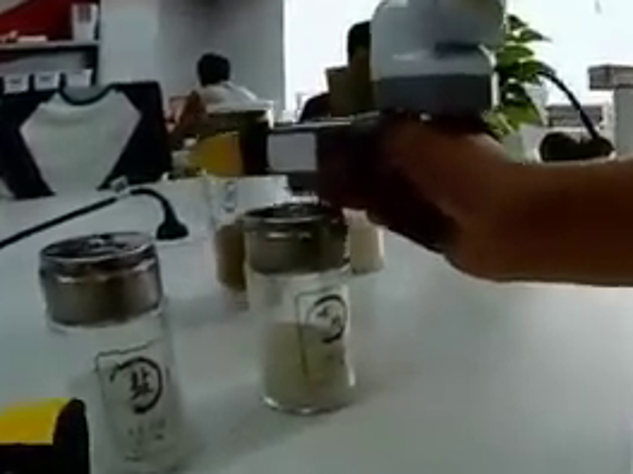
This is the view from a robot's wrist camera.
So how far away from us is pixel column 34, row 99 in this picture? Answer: It's 108.7 centimetres away.
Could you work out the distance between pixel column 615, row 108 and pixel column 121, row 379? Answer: 115.1 centimetres or so.
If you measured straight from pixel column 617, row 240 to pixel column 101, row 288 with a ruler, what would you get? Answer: About 18.6 centimetres, straight-line.
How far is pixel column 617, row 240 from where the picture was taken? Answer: Depth: 17.1 centimetres.
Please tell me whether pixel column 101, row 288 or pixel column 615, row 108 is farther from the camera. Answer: I'd go with pixel column 615, row 108.
